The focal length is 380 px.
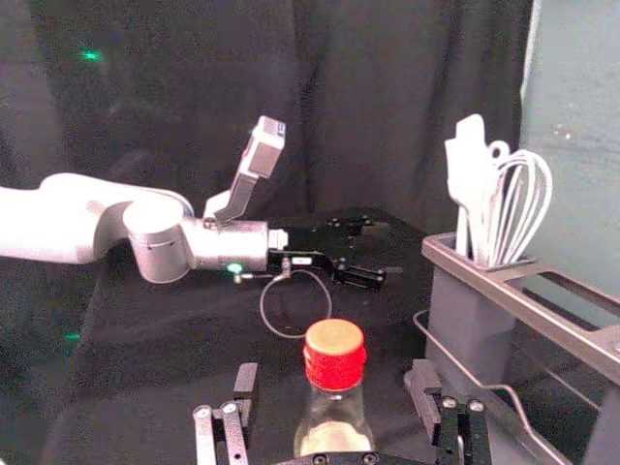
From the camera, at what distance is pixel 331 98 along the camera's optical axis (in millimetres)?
813

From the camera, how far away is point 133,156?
751 mm

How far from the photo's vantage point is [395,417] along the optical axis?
355 mm

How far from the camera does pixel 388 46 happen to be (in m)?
0.791

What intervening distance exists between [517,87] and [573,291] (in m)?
0.715

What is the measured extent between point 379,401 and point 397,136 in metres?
0.647

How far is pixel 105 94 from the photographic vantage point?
2.277ft

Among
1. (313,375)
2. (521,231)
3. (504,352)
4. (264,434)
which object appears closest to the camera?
(313,375)

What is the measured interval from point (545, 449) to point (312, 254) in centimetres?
26.4

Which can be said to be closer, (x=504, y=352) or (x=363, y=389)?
(x=504, y=352)

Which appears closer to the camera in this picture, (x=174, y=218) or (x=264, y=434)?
(x=264, y=434)

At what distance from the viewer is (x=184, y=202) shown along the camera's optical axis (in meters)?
0.449

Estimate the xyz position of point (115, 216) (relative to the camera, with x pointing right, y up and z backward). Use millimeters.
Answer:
(-217, 19, -425)

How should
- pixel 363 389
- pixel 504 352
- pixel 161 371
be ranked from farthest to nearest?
pixel 161 371
pixel 363 389
pixel 504 352

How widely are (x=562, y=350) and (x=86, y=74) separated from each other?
33.16 inches

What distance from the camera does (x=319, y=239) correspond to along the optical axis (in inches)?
17.48

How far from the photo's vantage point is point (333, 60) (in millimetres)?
783

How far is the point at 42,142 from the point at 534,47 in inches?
39.55

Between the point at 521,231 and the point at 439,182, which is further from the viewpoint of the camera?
the point at 439,182

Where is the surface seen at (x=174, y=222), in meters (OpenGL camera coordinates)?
(-0.141, 0.011, -0.399)

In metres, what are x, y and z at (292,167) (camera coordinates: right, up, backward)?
(-0.038, 0.145, -0.839)

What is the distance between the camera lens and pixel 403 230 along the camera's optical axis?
31.29 inches

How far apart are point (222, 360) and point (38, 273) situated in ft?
1.883
